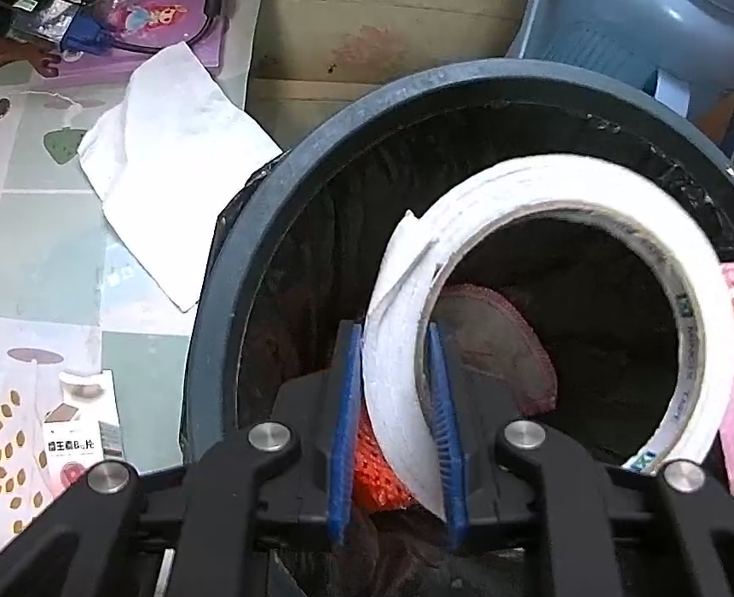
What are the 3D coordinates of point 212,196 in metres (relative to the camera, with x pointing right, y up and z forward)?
(-0.105, 0.066, 0.340)

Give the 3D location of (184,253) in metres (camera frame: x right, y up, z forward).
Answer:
(-0.120, 0.026, 0.331)

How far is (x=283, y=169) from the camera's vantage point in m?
0.171

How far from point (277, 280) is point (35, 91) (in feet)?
1.081

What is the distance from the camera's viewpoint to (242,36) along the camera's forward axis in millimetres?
369

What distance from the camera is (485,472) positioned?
7.8cm

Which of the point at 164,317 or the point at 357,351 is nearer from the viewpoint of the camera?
the point at 357,351

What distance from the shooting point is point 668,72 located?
0.235 meters

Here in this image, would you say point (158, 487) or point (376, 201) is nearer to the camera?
point (158, 487)

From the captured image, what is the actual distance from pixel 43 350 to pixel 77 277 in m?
0.056

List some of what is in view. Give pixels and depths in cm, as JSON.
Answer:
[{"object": "trash bin", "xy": [259, 196], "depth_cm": 16.9}, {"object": "tape roll", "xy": [553, 298], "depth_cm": 35.2}]

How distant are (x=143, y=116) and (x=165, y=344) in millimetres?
163

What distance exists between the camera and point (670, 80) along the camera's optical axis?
235 millimetres

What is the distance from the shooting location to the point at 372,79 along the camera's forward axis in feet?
1.872

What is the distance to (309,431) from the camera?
0.299ft

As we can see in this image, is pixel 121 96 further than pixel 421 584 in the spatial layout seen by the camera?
Yes

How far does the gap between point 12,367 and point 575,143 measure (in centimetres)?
37.1

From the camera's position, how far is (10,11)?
0.288 metres
